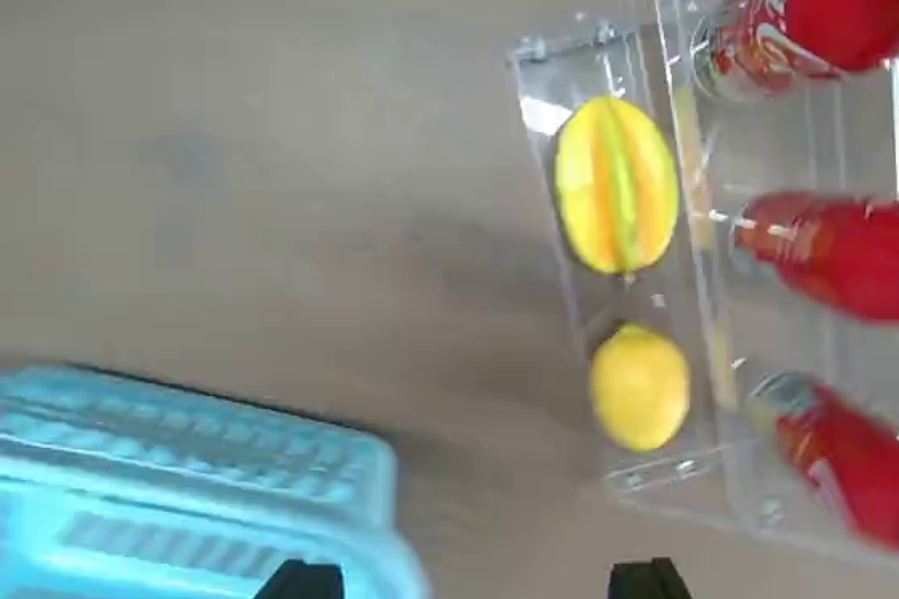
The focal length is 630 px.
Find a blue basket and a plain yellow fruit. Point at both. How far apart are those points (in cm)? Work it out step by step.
Blue basket: at (155, 503), depth ≈ 26.9 cm
Plain yellow fruit: at (638, 369), depth ≈ 39.9 cm
Difference across the image ≈ 24.1 cm
Depth difference = 39.9 - 26.9 = 13.0 cm
Distance = √(difference across the image² + depth difference²) = √(24.1² + 13.0²) = 27.4 cm
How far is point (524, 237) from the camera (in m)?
0.420
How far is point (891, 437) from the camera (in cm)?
28.6
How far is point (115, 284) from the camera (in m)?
0.412
